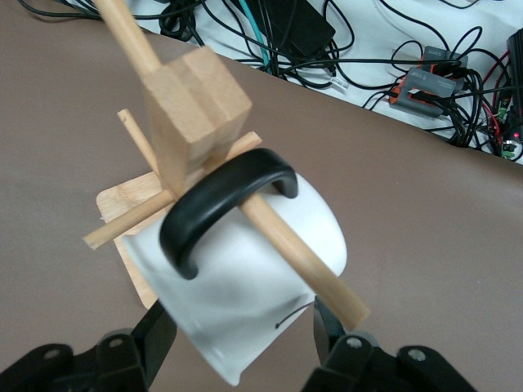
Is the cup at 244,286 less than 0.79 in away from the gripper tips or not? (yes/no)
No
